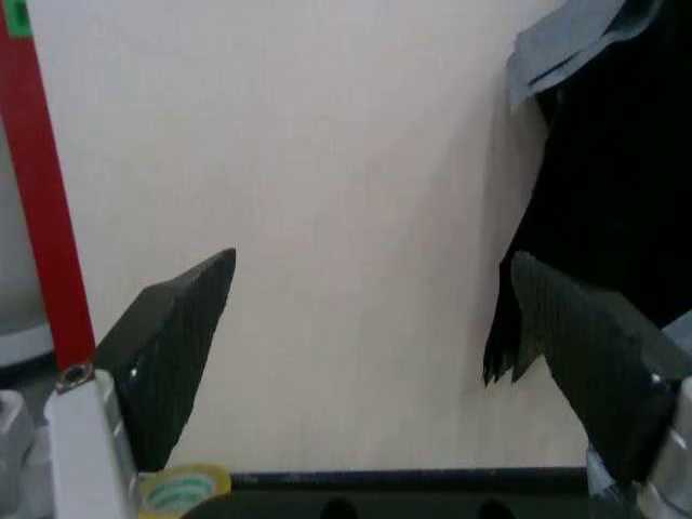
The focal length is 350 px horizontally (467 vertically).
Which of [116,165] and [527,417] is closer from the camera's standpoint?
[116,165]

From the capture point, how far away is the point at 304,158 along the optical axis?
14.86 inches

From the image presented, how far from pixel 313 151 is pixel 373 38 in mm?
105

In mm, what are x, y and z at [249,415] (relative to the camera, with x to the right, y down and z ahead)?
(-131, 156, 474)

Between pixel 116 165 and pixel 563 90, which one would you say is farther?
pixel 116 165

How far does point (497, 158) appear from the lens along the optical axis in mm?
385

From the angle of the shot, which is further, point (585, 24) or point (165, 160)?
point (165, 160)

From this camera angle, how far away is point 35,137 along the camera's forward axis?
51.7 cm

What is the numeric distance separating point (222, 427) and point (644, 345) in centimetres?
49.4

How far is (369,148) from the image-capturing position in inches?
14.80

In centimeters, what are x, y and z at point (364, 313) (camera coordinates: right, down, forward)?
(2.5, 4.6, 43.2)

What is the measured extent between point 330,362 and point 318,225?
140 millimetres

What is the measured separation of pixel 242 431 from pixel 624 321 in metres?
0.480

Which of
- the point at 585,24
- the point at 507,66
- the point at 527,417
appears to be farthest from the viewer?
the point at 527,417

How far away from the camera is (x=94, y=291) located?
1.366ft

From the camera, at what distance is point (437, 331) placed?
442 millimetres

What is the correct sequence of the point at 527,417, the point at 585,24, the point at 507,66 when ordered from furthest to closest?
1. the point at 527,417
2. the point at 507,66
3. the point at 585,24

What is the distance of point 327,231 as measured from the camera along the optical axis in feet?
1.319

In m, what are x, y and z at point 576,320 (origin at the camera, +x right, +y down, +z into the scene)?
(0.062, 0.011, 0.093)

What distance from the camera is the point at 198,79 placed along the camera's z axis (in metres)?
0.353

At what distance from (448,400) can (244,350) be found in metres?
0.276

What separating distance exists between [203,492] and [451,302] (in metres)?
0.368

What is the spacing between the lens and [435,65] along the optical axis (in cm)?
35.4
